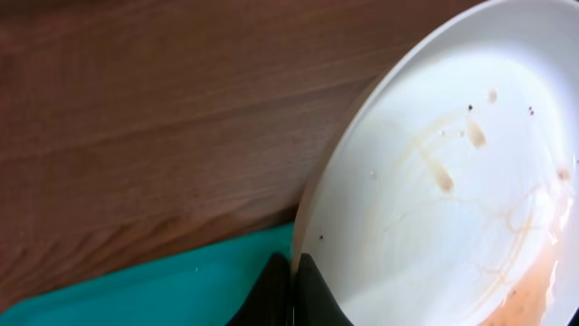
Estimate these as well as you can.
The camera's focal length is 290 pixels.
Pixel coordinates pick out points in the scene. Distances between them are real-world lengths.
d(point column 151, row 110, point column 31, row 211): 150mm.
distance from camera to point column 64, row 276: 270mm.
more distant: point column 260, row 283 or point column 245, row 92: Point column 245, row 92.
estimated depth of point column 151, row 110: 300mm.
measured depth of point column 31, row 211: 284mm.
point column 113, row 66 depth value: 312mm.
sensor-to-point column 45, row 188 distance: 288mm.
